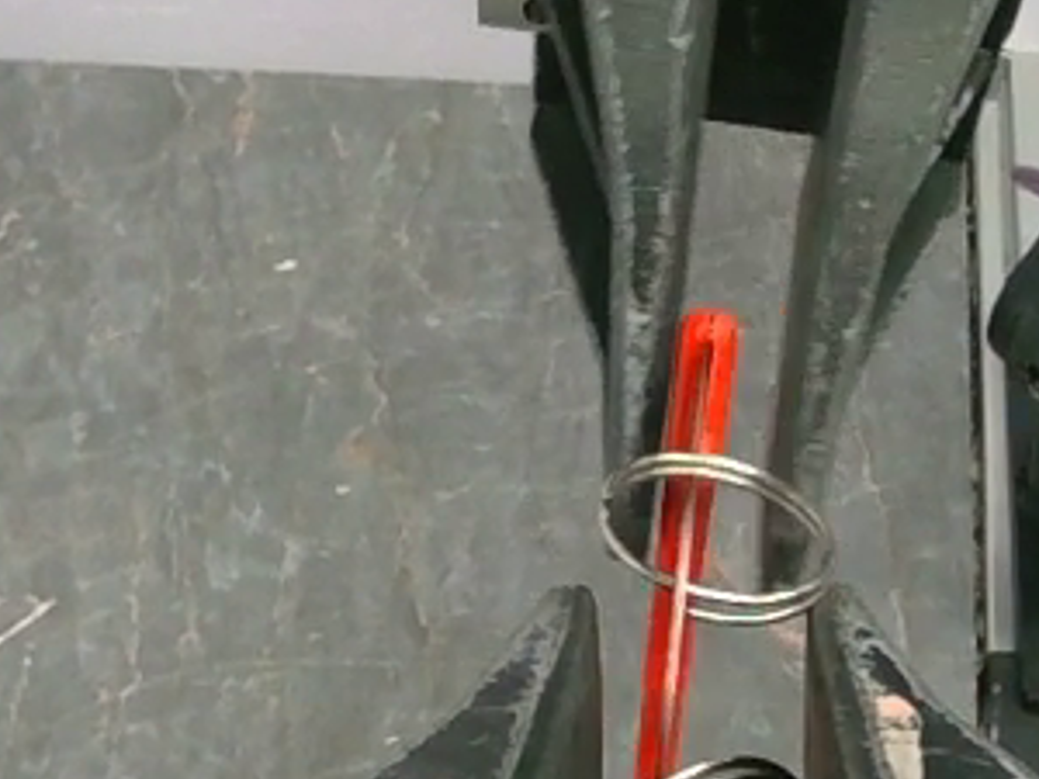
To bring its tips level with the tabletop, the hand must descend thirty-seven centimetres.
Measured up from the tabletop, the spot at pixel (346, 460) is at zero centimetres.
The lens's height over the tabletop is fifty centimetres.
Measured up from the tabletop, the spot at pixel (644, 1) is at forty centimetres.
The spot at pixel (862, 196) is thirty-nine centimetres above the tabletop.
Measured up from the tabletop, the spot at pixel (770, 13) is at thirty-eight centimetres.
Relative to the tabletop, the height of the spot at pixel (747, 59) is thirty-seven centimetres.
